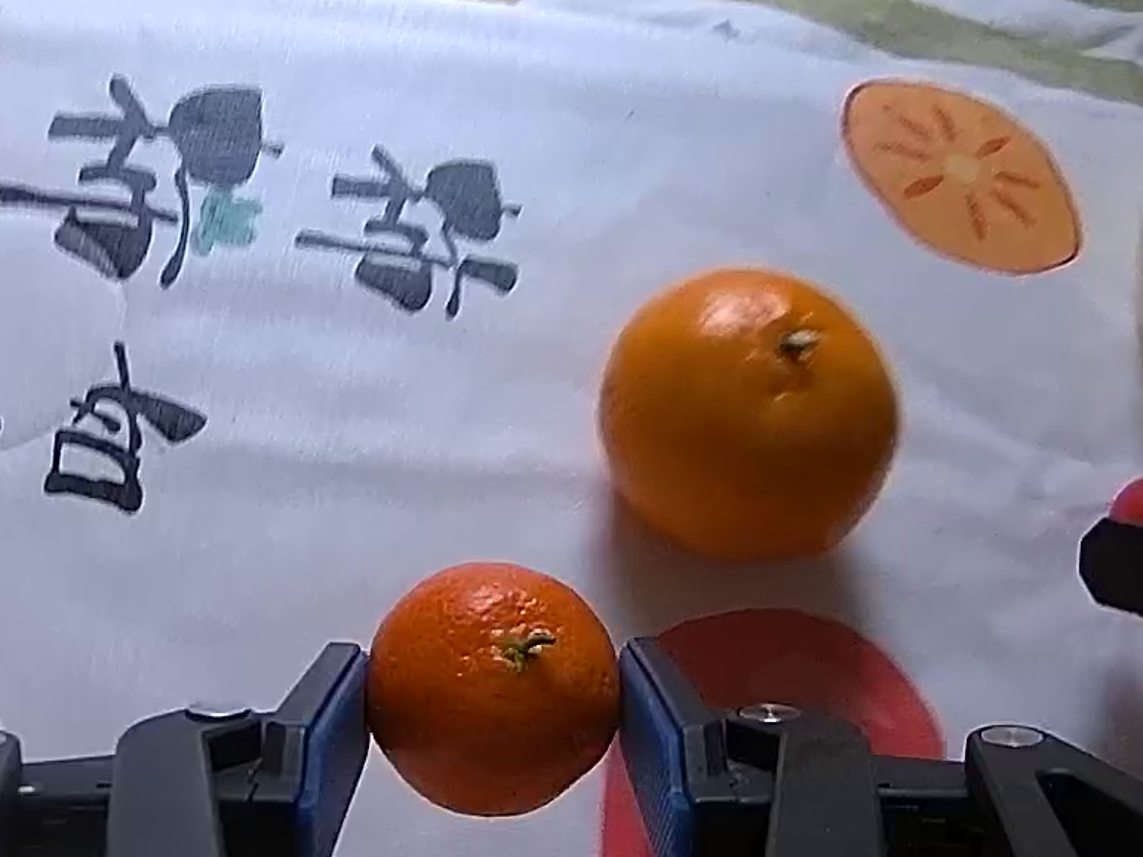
<question>For an observer opposite the camera and looking at it, does the large orange @ (747, 411) appear to the right of the small mandarin @ (495, 688)?</question>
<answer>no</answer>
<question>If the camera photo were rotated 360 degrees, which side of the large orange @ (747, 411) would the small mandarin @ (495, 688) appear on: right or left?</question>
<answer>left</answer>
<question>If this photo were rotated 180 degrees, which would then sit nearer the top edge, the large orange @ (747, 411) or the small mandarin @ (495, 688)?</question>
<answer>the small mandarin</answer>
<question>Raising the minimum range of a depth filter until one of the large orange @ (747, 411) or the small mandarin @ (495, 688) is dropped, which goes first?</question>
<answer>the small mandarin</answer>
<question>Suppose a lens blur is added that grows stronger with distance from the camera. Which of the large orange @ (747, 411) or the small mandarin @ (495, 688) would be more blurred?</question>
<answer>the large orange</answer>
<question>Printing this photo line by line beginning at the top, would the large orange @ (747, 411) start printing later than the small mandarin @ (495, 688)?</question>
<answer>no</answer>
